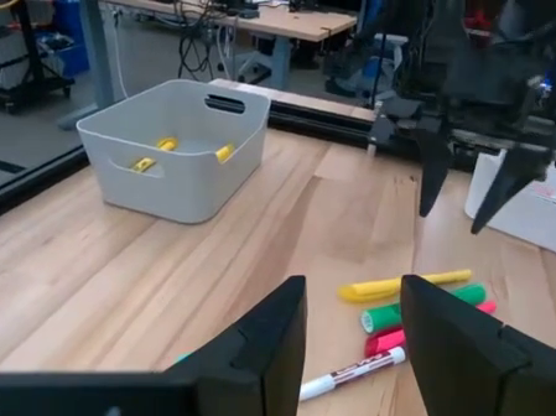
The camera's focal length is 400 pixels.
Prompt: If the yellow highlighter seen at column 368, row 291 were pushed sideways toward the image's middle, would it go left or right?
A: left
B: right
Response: A

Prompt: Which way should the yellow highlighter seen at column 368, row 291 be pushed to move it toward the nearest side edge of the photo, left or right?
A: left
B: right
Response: B

